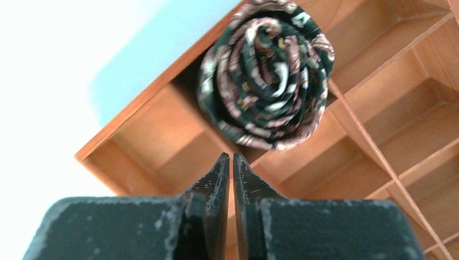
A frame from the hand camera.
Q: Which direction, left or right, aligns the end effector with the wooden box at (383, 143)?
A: right
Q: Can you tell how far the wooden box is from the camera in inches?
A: approx. 8.5 inches
